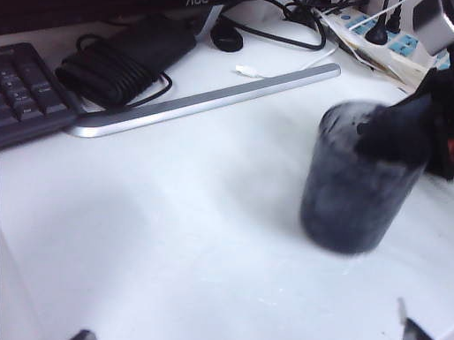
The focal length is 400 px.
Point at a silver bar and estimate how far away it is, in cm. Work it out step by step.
Position in the image: (208, 98)
Opposite edges: (66, 131), (340, 73)
Size in pixels = sqrt((340 - 66)^2 + (131 - 73)^2) = 280 px
Real size ≈ 31.2 cm
Depth = focal length * real size / size in pixels = 400 * 31.2 / 280 = 44.6 cm
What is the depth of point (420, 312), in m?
0.289
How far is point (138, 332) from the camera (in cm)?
24.8
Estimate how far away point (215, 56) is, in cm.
48.7
